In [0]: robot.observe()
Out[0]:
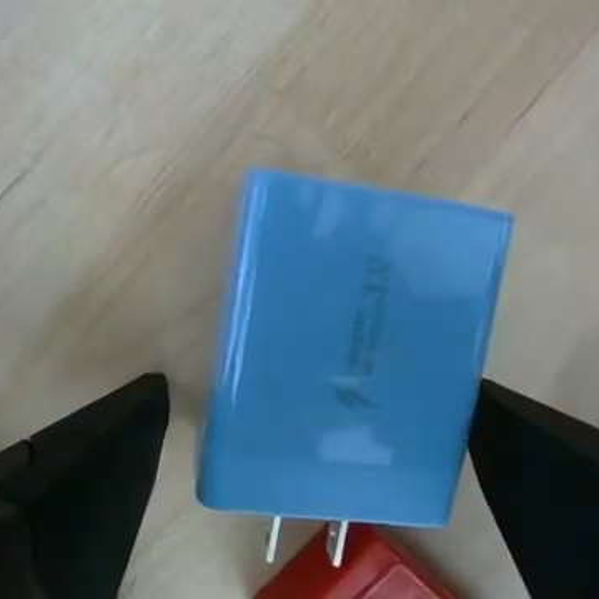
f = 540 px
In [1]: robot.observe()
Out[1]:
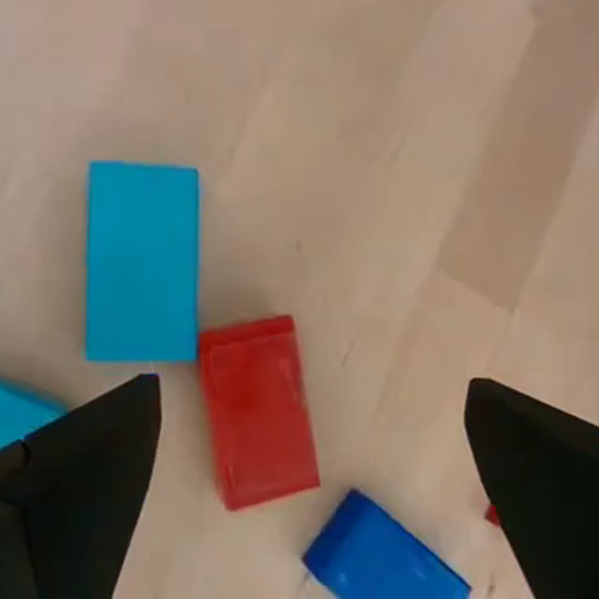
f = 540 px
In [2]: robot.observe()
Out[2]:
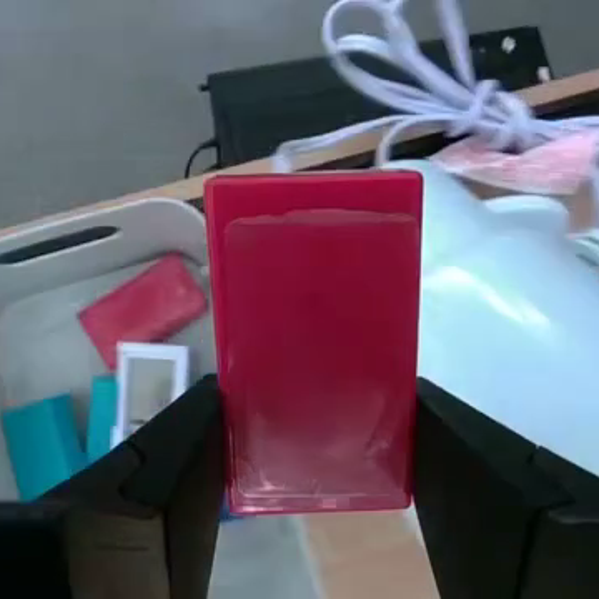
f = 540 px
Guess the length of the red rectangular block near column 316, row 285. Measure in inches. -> 2.3 inches.
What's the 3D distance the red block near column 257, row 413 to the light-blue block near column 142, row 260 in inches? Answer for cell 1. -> 2.6 inches.
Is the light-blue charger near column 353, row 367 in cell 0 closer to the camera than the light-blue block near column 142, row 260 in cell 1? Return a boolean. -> True
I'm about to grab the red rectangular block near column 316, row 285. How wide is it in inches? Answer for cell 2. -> 1.3 inches.
